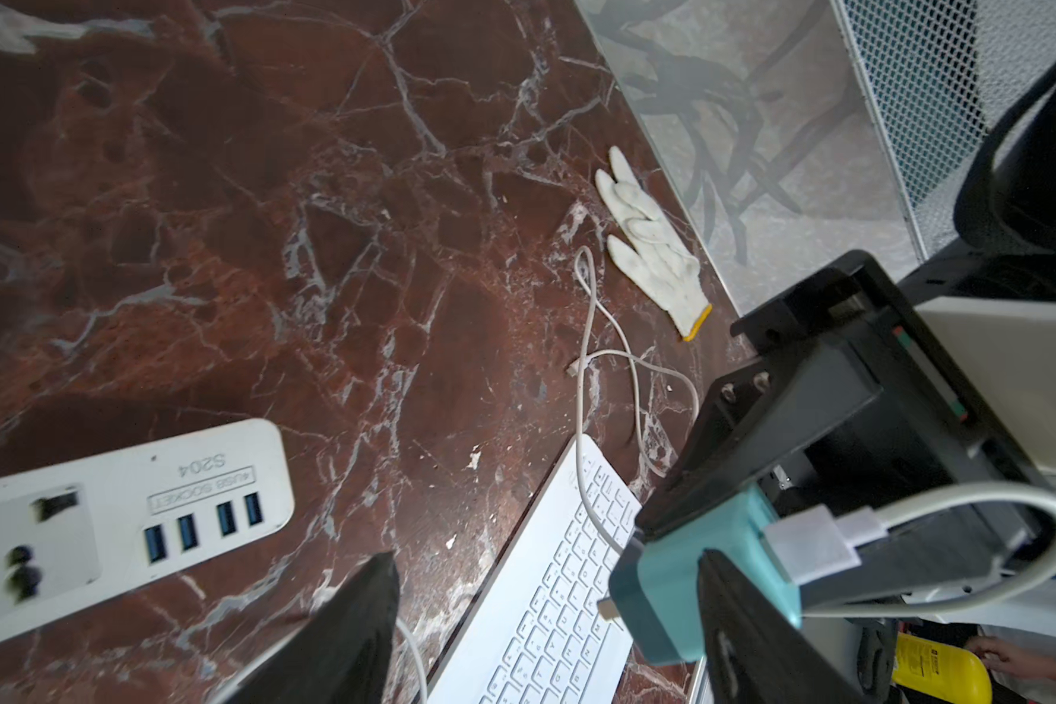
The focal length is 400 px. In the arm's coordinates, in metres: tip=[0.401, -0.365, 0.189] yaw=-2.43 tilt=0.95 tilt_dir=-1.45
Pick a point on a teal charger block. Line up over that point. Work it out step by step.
Teal charger block: pixel (653, 579)
Where the gripper would land: (359, 511)
Offset right in the picture ~ 0.032 m
Offset up in the picture ~ -0.005 m
Picture right, in the arm's axes = (cos(yaw), sin(yaw)) = (cos(-2.43), sin(-2.43)) = (-0.757, -0.653)
Picture up, in the arm's axes = (-sin(yaw), cos(yaw)) = (0.653, -0.757)
Move = offset right * picture right + offset up * picture up = 0.032 * (-0.757, -0.653) + (-0.005) * (0.653, -0.757) = (-0.027, -0.017) m
New position = tip + move = (0.401, -0.365) + (-0.027, -0.017) = (0.374, -0.382) m
Distance to move = sqrt((-0.027)**2 + (-0.017)**2) = 0.032 m
Lined up before the move (within 0.02 m)? 0.032 >= 0.02, so no
